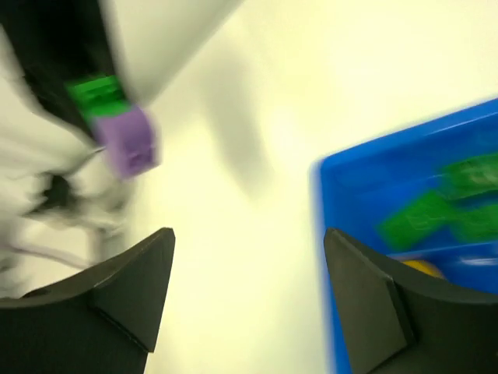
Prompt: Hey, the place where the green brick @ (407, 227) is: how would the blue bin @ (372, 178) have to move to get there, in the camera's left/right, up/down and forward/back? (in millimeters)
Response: Right: 24 mm, down: 46 mm, back: 22 mm.

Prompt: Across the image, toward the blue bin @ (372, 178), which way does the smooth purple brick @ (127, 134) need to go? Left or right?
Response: Right.

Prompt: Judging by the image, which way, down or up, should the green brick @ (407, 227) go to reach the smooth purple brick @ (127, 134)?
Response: Up.

